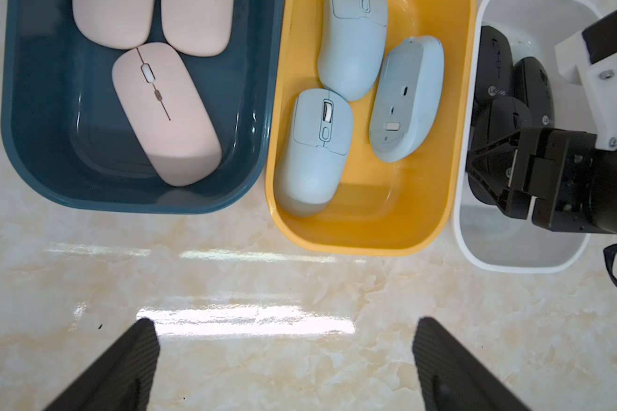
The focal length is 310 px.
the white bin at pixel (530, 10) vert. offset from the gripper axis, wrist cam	up by 0.072 m
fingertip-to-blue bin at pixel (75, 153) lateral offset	left by 0.168 m
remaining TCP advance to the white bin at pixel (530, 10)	0.281 m
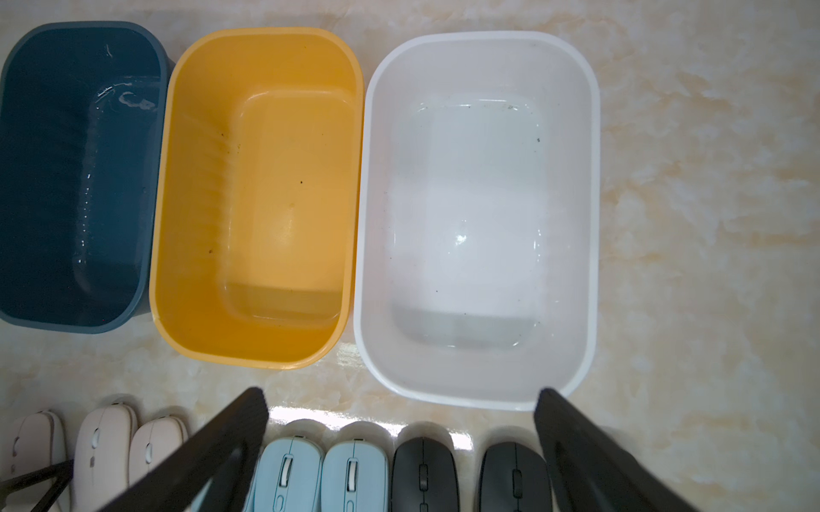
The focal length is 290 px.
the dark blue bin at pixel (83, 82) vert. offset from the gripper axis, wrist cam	up by 0.097 m
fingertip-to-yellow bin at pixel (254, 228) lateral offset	left by 0.147 m
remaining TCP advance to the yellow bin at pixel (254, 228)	0.198 m
